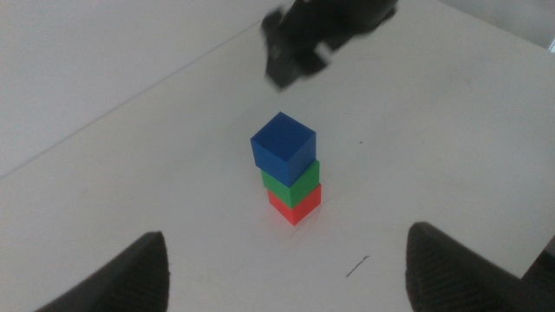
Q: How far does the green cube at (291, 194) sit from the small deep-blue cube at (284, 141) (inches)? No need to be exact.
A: 3 in
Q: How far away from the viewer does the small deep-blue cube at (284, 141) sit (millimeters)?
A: 420 mm
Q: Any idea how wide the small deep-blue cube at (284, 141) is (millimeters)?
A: 68 mm
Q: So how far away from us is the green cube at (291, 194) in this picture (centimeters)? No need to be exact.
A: 46 cm
